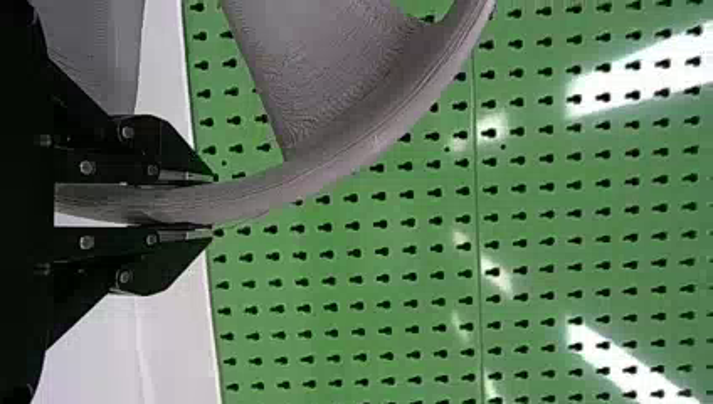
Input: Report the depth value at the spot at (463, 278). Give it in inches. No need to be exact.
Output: 26 in.
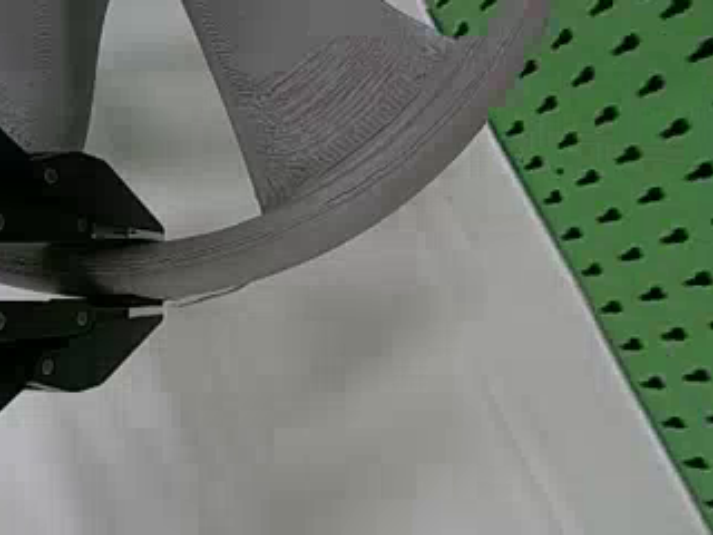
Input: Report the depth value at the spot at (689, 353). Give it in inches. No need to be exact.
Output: 20 in.
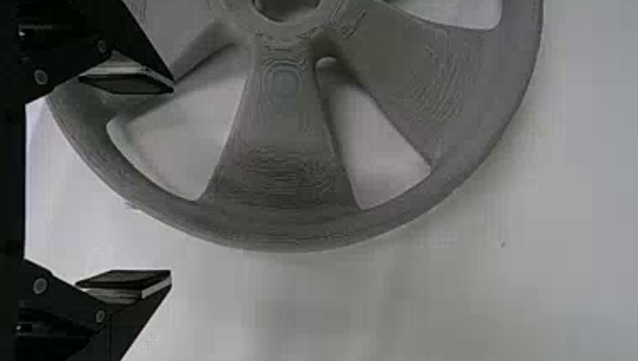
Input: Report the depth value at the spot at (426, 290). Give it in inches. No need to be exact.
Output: 9 in.
